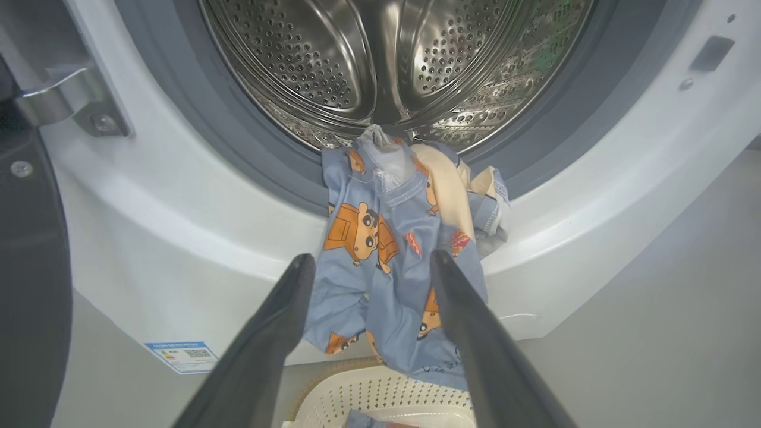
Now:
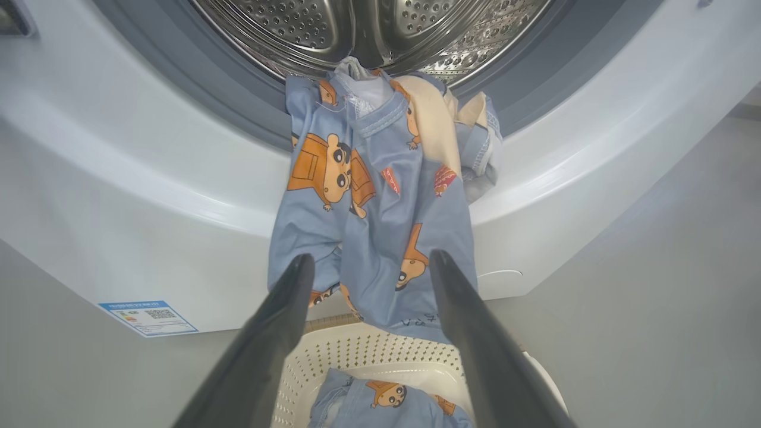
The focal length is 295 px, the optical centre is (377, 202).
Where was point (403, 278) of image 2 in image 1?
[424, 328]
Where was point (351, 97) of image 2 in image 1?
[378, 171]
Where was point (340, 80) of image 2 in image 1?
[367, 151]
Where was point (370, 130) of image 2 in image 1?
[395, 202]
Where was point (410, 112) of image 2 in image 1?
[429, 185]
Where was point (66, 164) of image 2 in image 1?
[145, 229]
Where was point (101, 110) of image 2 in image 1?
[177, 186]
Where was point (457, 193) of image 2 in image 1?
[471, 252]
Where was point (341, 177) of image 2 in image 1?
[369, 238]
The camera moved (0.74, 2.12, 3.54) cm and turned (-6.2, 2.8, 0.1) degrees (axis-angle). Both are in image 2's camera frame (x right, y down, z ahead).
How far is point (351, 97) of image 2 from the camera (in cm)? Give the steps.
Same point in image 1: (378, 171)
Lens distortion: small
Without the rotation = (378, 171) rotated by (6.2, -2.8, -0.1) degrees = (363, 138)
Parallax in y = 138 − 97 = 41 px
Pixels from centre = 138 − 202 = -64 px
Depth = (focal length × move down − pixels from centre × move ahead) / parallax = (295 × 2.12 − (-64) × 3.54) / 41 = (625.4 − (-226.56)) / 41 = 851.96 / 41 = 20.8 cm
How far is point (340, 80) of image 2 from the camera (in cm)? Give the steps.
Same point in image 1: (367, 151)
Lens distortion: small
Without the rotation = (367, 151) rotated by (6.2, -2.8, -0.1) degrees = (352, 117)
Parallax in y = 117 − 80 = 37 px
Pixels from centre = 117 − 202 = -85 px
Depth = (focal length × move down − pixels from centre × move ahead) / parallax = (295 × 2.12 − (-85) × 3.54) / 37 = (625.4 − (-300.9)) / 37 = 926.3 / 37 = 25.0 cm
